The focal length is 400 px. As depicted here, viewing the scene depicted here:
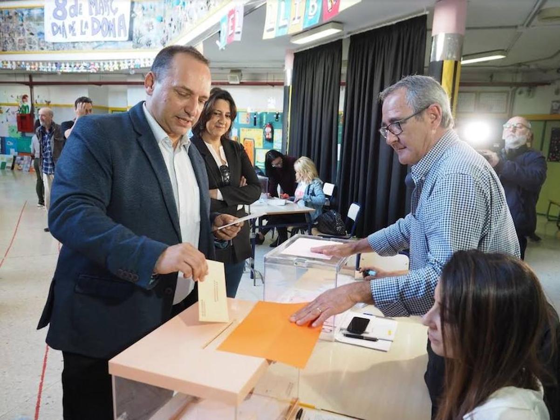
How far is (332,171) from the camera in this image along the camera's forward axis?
6.40 meters

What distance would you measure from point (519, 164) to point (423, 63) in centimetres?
174

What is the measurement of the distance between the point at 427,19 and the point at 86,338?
516 cm

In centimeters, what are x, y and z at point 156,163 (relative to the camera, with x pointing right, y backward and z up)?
(-34, -109, 13)

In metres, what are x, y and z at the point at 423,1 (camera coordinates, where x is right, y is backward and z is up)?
(1.53, -4.22, 2.22)

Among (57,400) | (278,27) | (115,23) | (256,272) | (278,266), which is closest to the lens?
(278,266)

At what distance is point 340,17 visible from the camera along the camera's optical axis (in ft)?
16.2

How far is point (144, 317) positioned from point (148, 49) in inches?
208

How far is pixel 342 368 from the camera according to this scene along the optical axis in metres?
1.29

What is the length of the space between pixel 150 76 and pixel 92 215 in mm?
470

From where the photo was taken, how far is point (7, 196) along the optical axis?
8.43 meters

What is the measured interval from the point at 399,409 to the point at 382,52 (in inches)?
194

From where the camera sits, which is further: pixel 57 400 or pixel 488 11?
pixel 488 11

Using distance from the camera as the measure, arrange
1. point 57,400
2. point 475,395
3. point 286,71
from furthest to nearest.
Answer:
point 286,71, point 57,400, point 475,395

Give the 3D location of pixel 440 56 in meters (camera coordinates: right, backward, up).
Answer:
(1.67, -4.11, 1.59)

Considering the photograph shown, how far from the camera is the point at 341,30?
529 cm

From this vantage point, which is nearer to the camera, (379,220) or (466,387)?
(466,387)

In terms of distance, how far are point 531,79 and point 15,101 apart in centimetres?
1445

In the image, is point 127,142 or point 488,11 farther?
point 488,11

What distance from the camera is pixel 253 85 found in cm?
998

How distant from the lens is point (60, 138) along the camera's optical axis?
5.53m

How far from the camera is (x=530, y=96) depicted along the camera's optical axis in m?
7.97

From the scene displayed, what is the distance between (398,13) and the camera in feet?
15.5
